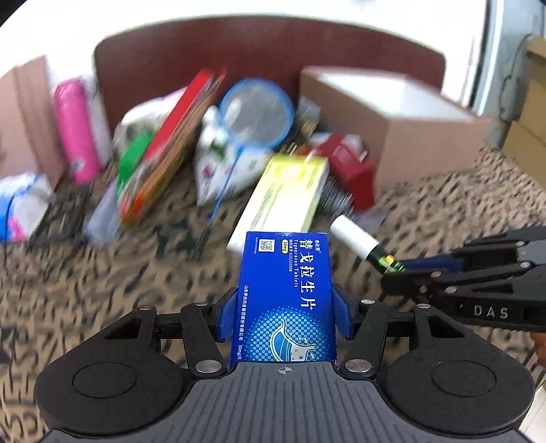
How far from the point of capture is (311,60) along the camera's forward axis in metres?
0.441

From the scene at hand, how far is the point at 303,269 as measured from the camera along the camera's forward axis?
0.151 meters

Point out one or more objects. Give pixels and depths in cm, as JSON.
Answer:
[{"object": "marker", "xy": [358, 240], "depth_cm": 20.7}, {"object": "blue tablet box", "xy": [287, 296], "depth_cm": 13.9}, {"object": "yellow-green carton", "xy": [287, 194], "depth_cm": 26.3}]

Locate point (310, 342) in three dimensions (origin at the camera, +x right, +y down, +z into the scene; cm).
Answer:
(1.4, 5.7, 12.3)

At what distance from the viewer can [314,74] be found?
0.400 metres

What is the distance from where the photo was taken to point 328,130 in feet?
1.358

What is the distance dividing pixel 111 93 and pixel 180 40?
16.3 cm

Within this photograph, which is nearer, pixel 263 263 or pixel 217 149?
pixel 263 263

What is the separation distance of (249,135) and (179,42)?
0.258 m

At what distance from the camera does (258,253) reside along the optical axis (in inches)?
6.22

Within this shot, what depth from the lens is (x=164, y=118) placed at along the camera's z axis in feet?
1.216

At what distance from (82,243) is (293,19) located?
0.525 meters

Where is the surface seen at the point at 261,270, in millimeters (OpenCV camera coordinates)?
(-13, 23, 151)

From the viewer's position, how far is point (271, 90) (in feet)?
1.018

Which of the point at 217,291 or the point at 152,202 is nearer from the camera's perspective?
the point at 217,291

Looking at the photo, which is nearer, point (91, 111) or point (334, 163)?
point (334, 163)

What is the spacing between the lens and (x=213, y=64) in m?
0.388

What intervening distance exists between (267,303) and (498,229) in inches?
15.86
